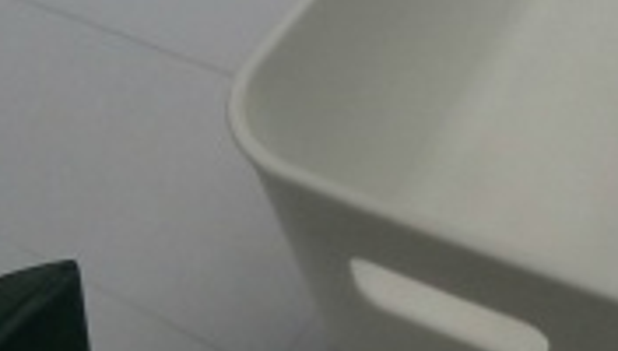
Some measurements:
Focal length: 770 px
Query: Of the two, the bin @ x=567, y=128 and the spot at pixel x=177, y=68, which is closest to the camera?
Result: bin @ x=567, y=128
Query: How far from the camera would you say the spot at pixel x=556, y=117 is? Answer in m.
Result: 0.250
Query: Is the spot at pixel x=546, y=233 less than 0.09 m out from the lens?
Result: No.
